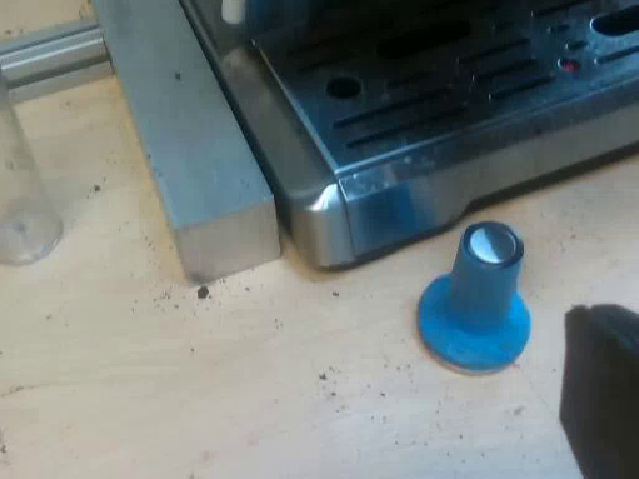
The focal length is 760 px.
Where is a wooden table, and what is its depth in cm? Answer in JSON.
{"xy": [214, 379], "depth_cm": 35.1}
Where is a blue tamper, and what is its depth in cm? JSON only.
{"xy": [474, 298], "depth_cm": 32.1}
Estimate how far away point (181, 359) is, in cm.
36.0
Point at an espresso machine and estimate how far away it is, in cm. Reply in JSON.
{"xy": [439, 66], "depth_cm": 39.8}
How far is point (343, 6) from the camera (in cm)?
43.2
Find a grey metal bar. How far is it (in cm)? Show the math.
Position in the image: (164, 79)
Edges: (121, 83), (203, 55)
Span in pixels = sqrt((203 - 121)**2 + (83 - 55)**2) = 87 px
Actual span ~ 4.8 cm
Depth = focal length * actual span / span in pixels = 760 * 4.8 / 87 = 41.9 cm
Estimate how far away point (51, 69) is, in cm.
48.8
